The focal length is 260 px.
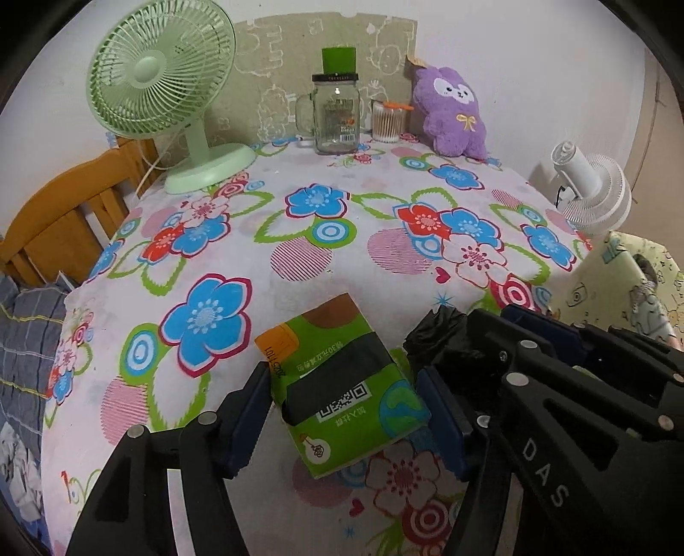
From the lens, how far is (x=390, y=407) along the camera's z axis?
0.093m

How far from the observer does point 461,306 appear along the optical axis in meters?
0.190

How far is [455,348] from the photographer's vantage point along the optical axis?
4.79 inches

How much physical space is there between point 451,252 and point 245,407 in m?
0.215

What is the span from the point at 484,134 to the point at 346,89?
278 millimetres

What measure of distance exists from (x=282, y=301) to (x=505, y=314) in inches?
5.98

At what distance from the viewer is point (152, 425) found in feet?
0.421

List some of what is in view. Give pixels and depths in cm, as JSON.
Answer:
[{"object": "green tissue pack", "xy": [338, 334], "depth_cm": 11.6}, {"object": "flowered tablecloth", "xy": [299, 223], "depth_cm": 25.9}]

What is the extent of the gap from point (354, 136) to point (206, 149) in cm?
24.8

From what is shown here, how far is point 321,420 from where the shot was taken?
9.5cm

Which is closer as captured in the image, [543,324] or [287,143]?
[543,324]

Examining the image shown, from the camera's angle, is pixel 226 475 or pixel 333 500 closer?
pixel 226 475

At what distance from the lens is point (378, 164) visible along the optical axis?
0.356 metres

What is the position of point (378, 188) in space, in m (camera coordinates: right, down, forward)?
(0.042, -0.136, 0.305)

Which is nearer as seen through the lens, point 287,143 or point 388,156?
point 388,156

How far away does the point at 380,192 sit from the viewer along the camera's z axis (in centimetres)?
29.8

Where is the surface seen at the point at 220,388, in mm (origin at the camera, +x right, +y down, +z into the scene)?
(-80, 58, 150)

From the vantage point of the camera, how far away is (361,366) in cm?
10.5
